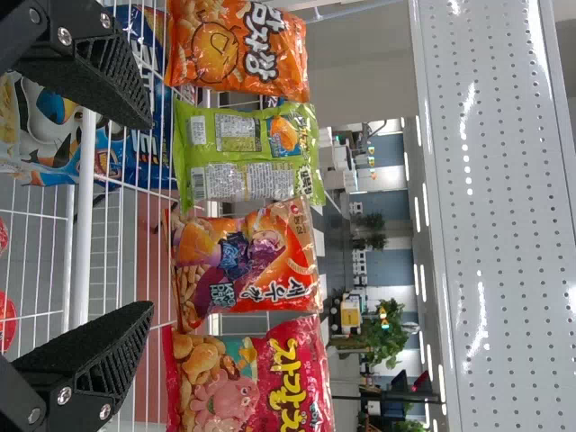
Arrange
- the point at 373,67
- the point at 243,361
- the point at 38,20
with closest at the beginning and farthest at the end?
1. the point at 38,20
2. the point at 243,361
3. the point at 373,67

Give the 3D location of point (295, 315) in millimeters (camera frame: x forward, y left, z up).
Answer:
(505, -5, -145)

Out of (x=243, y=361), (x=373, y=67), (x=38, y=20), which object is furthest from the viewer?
(x=373, y=67)

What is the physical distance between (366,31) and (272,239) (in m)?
1.485

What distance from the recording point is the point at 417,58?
20.76 inches

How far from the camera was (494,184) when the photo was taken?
0.480m

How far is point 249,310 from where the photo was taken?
1.547ft

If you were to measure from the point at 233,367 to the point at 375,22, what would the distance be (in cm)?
164.7

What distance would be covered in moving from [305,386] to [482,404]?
232mm

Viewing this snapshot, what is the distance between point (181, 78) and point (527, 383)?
61.4cm

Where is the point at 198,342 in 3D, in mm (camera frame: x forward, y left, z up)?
(447, 118, -163)

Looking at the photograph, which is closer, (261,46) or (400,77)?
(261,46)

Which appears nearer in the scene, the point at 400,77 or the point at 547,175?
the point at 547,175

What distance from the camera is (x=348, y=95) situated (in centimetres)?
197.2

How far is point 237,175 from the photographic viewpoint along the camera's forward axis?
1.641 ft

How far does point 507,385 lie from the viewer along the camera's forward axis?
45.4cm

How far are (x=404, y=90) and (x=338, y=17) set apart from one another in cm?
53.1

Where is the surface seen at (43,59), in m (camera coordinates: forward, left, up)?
(0.109, 0.077, 0.048)

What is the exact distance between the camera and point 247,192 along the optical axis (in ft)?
1.656

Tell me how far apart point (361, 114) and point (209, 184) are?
1904 mm

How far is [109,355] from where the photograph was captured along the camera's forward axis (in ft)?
0.383

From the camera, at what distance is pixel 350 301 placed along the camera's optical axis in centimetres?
791.9
